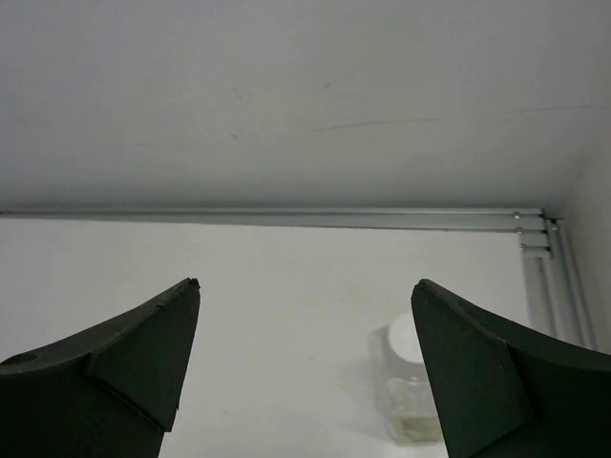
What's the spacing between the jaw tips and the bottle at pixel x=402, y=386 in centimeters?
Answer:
Around 17.0 cm.
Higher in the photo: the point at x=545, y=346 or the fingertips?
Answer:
The fingertips.
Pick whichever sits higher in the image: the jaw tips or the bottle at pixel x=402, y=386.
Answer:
The jaw tips.
